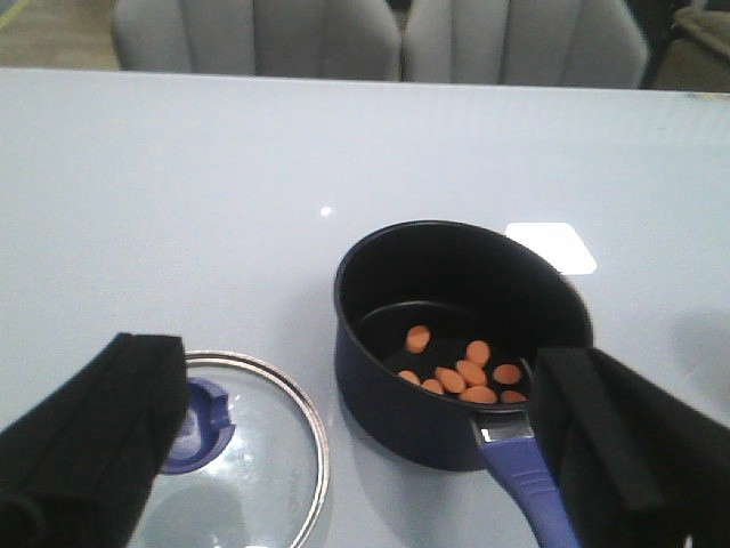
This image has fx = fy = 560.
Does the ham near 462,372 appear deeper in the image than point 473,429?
yes

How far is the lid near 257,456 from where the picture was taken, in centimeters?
36.4cm

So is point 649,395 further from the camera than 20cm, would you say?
no

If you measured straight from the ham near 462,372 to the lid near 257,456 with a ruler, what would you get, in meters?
0.158m

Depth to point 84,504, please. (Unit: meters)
0.069m

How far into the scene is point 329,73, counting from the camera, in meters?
1.068m

